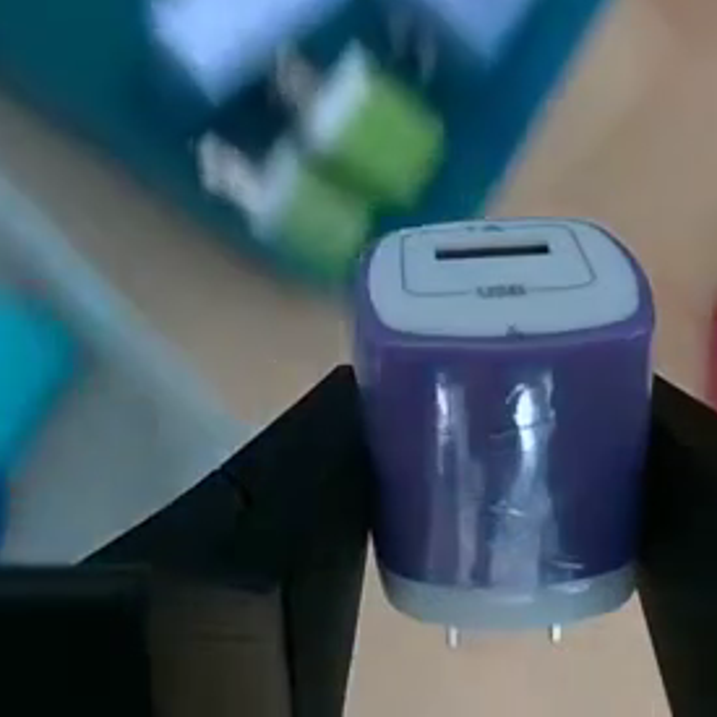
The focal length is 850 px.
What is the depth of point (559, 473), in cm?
8.2
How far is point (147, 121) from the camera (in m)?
0.258
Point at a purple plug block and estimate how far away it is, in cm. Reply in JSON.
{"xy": [501, 400], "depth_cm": 8.0}
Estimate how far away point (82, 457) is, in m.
0.238
